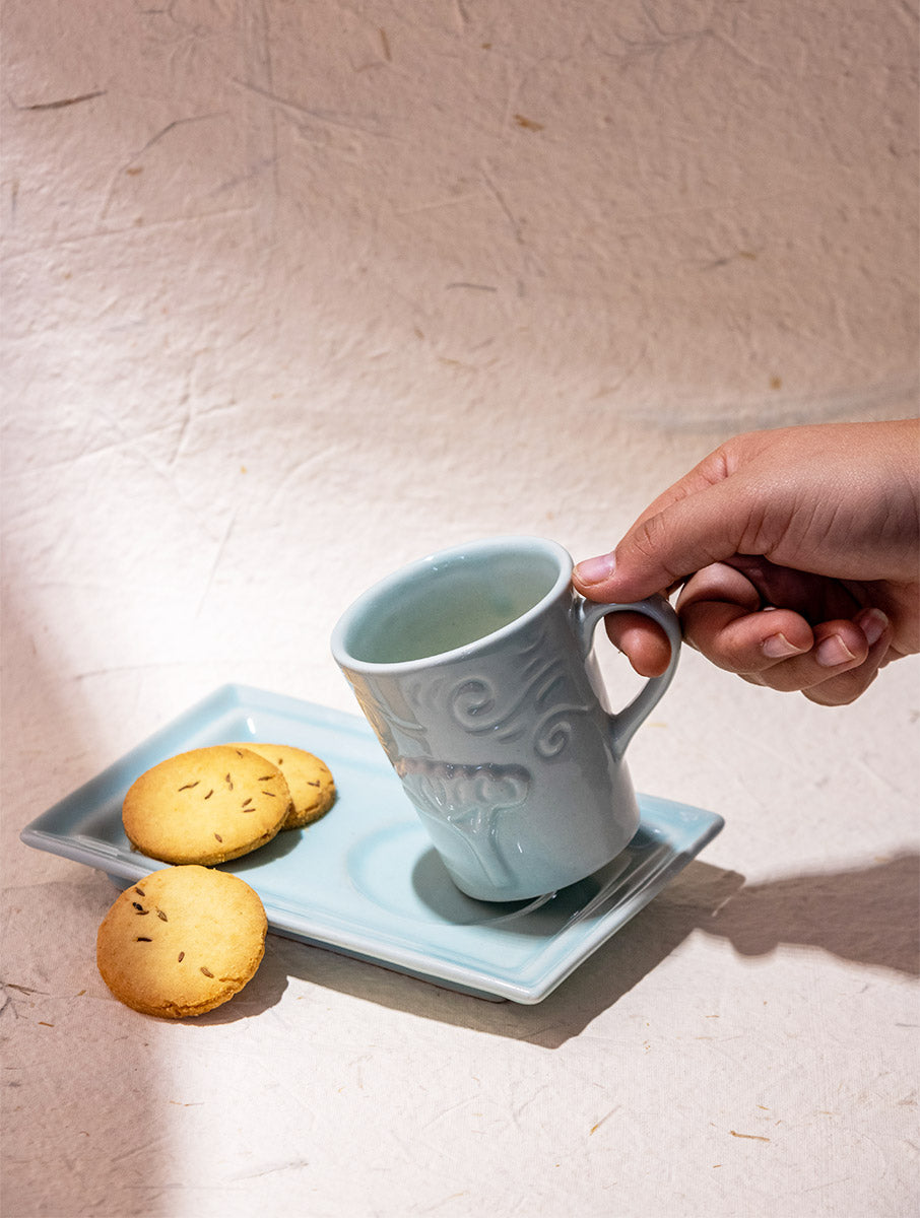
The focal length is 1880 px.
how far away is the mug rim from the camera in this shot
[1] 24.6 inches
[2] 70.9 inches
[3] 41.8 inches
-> 1
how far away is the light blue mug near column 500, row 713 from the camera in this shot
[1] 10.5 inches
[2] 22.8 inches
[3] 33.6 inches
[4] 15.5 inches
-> 2
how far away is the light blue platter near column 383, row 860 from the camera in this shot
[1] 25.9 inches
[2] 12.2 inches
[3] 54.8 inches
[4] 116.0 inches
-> 1
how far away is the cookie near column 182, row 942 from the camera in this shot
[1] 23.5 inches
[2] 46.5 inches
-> 1
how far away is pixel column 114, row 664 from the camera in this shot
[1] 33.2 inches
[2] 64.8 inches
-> 1
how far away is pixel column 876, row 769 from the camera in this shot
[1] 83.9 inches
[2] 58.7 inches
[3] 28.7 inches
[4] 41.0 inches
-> 3
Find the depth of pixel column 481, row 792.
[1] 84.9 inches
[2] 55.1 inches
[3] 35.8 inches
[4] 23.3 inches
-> 4
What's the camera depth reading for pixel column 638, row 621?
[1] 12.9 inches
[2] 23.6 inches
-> 2
